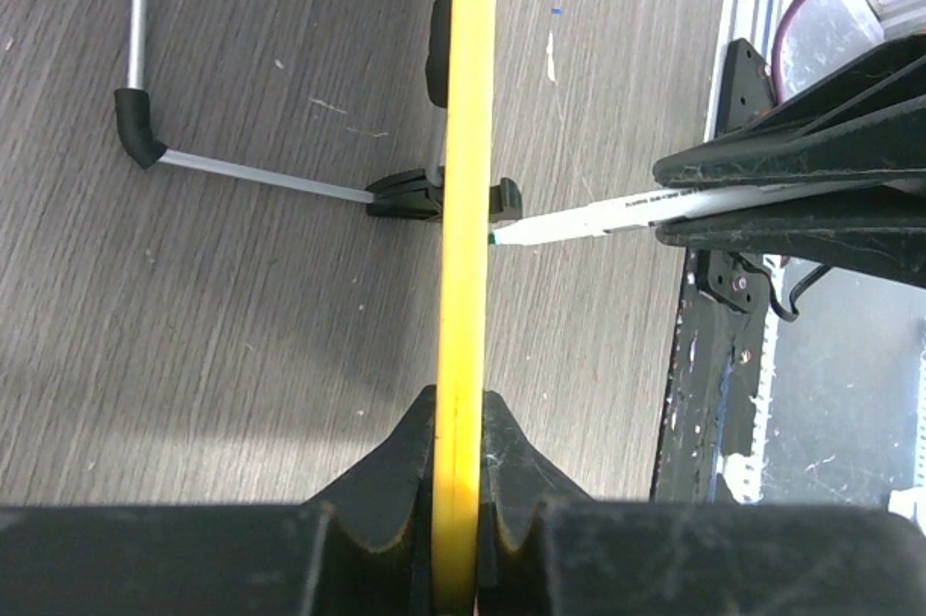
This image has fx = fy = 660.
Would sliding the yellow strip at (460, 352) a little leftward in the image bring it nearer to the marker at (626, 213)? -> No.
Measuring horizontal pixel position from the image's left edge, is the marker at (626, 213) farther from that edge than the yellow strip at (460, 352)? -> Yes.
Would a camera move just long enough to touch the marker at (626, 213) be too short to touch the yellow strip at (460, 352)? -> No.
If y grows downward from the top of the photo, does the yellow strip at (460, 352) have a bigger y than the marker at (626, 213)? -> Yes.
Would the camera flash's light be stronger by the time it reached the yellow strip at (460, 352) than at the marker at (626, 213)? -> Yes.
